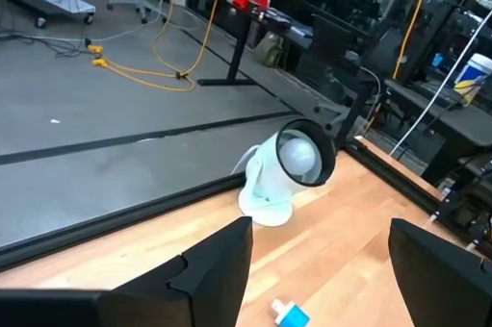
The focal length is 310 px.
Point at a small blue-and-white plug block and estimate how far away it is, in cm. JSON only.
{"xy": [293, 318], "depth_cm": 39.7}
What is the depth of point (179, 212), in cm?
50.1
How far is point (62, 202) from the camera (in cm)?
143.1
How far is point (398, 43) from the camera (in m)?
2.924
